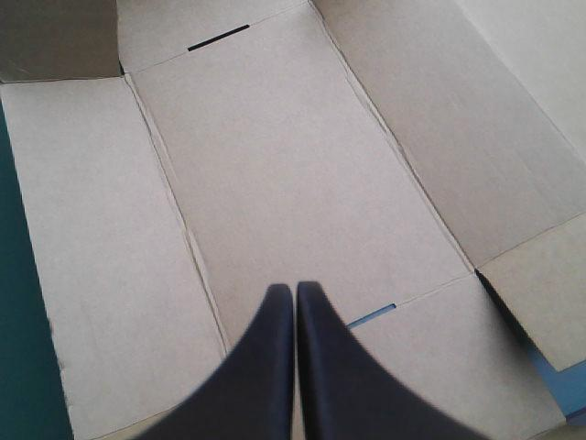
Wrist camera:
**How much should the end effector move right or left, up or down, and forward or back to get to the teal-green cover at (33, 412)?**
Left 16.9cm, down 16.7cm and forward 13.2cm

